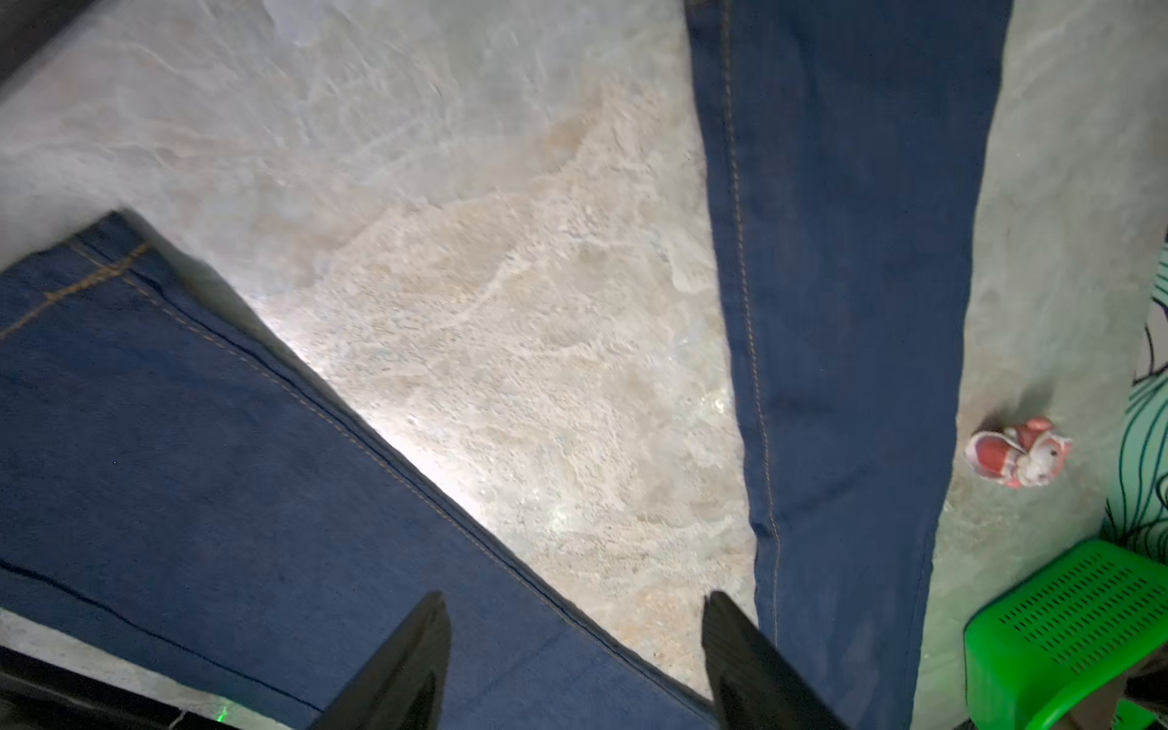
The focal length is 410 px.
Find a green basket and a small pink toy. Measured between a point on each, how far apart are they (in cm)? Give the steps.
Green basket: at (1052, 632), depth ≈ 44.0 cm
Small pink toy: at (1019, 457), depth ≈ 31.3 cm
Gap across the image ≈ 26.5 cm
Depth gap = 44.0 - 31.3 = 12.7 cm
Distance = √(gap across the image² + depth gap²) = √(26.5² + 12.7²) = 29.4 cm
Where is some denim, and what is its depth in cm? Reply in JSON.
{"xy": [225, 536], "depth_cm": 20.0}
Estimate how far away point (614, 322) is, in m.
0.211
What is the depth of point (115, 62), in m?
0.129
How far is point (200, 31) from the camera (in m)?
0.131
